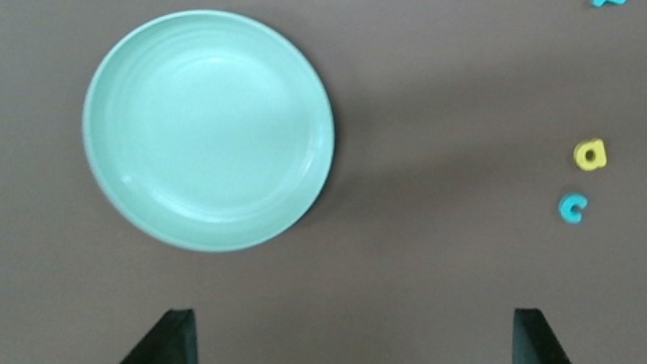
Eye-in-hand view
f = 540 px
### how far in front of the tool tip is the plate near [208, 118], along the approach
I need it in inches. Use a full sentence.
Moving straight along its axis, the tool tip reaches the level of the plate near [208, 118] after 11.2 in.

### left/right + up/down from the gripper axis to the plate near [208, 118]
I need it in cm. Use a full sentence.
To line the gripper up with the plate near [208, 118] in its own frame, it should move 14.1 cm left and 3.6 cm up.

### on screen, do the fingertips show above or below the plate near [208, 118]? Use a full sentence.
In the 2D image, the fingertips are below the plate near [208, 118].

